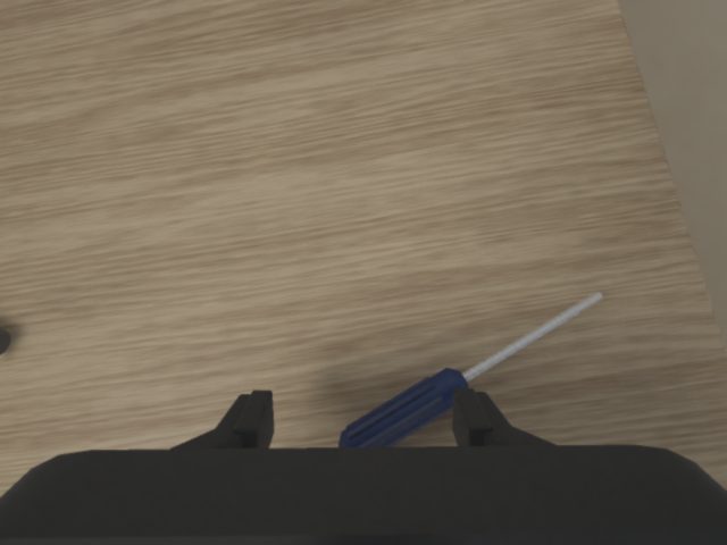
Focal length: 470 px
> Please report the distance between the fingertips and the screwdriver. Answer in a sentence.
The gap from the gripper tips to the screwdriver is around 2.8 cm.
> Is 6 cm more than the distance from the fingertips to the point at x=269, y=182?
No
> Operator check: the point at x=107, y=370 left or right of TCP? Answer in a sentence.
Aligning the TCP with the point at x=107, y=370 requires a shift to the left.
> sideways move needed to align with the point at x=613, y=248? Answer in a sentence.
Centering the tool tip on the point at x=613, y=248 calls for a sideways translation of 9.1 cm right.
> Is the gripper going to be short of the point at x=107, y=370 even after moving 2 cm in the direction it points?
Yes
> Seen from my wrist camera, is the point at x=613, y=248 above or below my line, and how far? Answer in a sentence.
The TCP, moving up or down in the tool frame to center on the point at x=613, y=248, needs to go 4.2 cm up.
